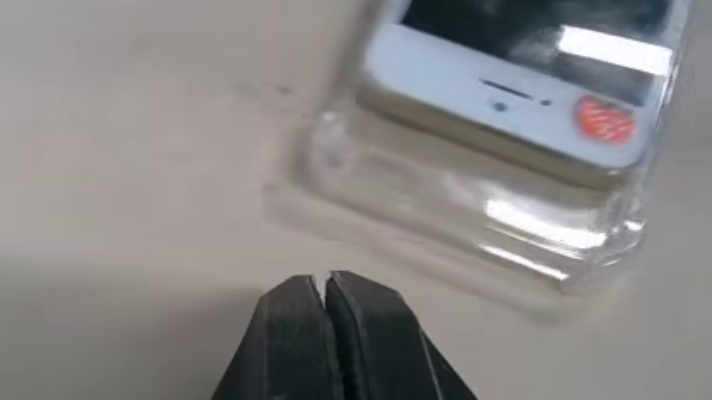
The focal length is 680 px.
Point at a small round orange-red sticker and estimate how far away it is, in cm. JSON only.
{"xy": [607, 123], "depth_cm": 12.2}
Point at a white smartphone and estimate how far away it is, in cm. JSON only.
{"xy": [523, 43], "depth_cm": 13.0}
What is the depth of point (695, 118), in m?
0.127
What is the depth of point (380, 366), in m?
0.069
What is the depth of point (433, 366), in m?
0.070
